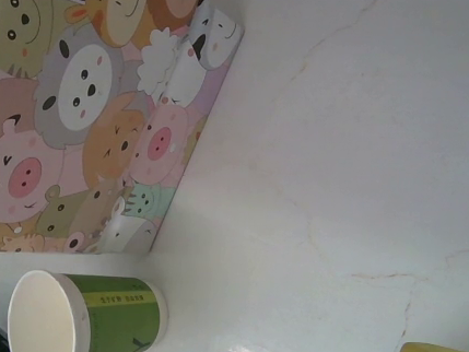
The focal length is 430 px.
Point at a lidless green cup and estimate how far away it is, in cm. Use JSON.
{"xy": [74, 325], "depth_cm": 28.8}
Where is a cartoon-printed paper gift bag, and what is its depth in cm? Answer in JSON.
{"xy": [23, 93], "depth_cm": 23.2}
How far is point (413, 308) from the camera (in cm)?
25.3
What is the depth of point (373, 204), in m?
0.27
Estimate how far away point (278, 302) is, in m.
0.31
